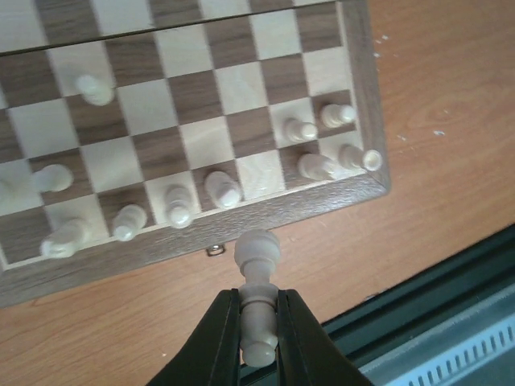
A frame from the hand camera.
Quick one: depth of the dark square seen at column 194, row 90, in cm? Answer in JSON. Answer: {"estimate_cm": 20.1}
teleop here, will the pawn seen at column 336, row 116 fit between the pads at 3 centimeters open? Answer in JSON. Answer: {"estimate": true}
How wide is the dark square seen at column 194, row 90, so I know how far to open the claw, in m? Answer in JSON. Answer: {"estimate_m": 0.028}
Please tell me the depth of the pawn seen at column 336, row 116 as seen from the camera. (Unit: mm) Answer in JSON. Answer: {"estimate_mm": 204}
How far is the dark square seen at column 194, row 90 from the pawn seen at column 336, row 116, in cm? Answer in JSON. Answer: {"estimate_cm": 9.3}
